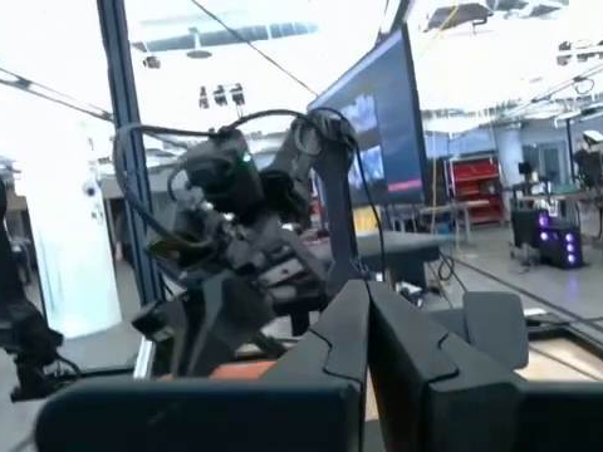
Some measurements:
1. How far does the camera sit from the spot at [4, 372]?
3.47 m
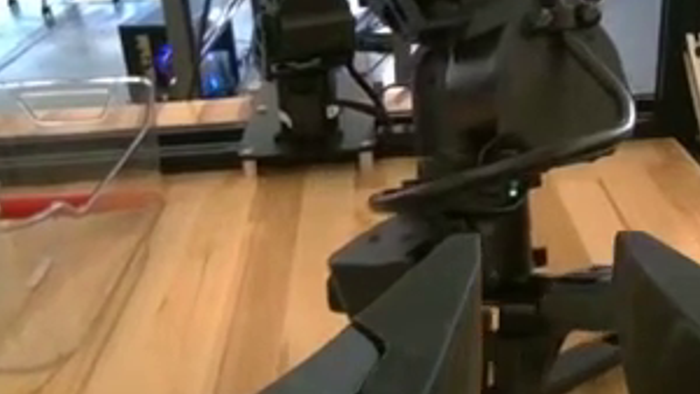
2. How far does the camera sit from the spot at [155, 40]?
2.63 m
